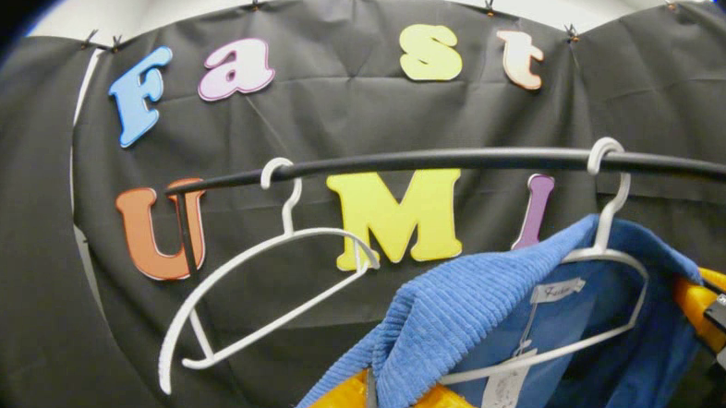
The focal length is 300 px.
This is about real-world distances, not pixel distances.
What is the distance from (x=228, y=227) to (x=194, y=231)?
0.091m

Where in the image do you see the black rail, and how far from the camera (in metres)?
(447, 159), 0.206 metres

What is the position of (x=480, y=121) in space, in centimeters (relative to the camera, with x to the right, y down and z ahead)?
(31.2, -26.5, 73.4)

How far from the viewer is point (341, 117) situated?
2.290ft

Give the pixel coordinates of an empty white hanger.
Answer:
(262, 291)

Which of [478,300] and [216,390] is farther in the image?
[216,390]

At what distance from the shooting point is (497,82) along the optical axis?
0.735 metres

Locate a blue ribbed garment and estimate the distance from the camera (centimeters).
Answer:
[447,315], 10.7 centimeters

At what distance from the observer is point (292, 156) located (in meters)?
0.688

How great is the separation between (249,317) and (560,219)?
97.6cm

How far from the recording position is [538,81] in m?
0.738

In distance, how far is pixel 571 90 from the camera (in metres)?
0.766

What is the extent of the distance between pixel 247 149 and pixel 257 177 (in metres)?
0.416

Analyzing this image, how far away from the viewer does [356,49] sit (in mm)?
688

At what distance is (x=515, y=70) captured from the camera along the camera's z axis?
72.9cm

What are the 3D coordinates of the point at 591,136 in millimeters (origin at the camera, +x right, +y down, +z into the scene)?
(765, -298, 768)

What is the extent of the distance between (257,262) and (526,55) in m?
1.051

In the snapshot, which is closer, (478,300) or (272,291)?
(478,300)

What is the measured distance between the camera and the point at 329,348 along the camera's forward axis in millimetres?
726

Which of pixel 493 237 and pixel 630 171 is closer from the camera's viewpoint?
pixel 630 171
